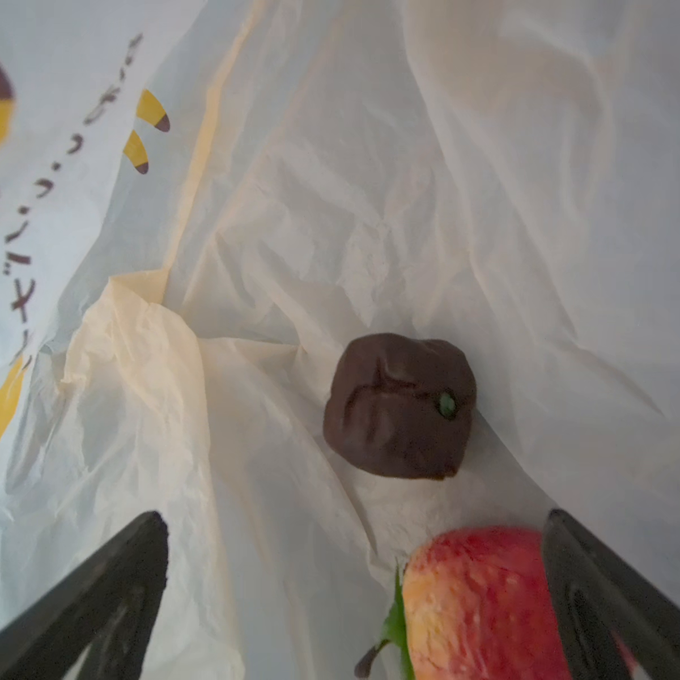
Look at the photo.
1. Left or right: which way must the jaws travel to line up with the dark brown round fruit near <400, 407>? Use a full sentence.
In the photo, the dark brown round fruit near <400, 407> is found to the right of the gripper.
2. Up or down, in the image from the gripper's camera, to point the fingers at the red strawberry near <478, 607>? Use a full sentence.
To aim directly at the red strawberry near <478, 607>, the end effector must shift, in its own camera frame, down.
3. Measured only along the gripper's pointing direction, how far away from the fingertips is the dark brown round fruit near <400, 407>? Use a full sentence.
Projected onto the approach axis, the distance from the fingertips to the dark brown round fruit near <400, 407> comes to 5.3 centimetres.
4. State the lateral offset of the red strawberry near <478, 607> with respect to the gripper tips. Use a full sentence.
The left/right gap between the gripper fingers and the red strawberry near <478, 607> measures 3.8 centimetres to the right.
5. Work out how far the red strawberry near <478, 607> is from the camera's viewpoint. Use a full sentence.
In camera coordinates, the red strawberry near <478, 607> has a depth of 11.6 centimetres.
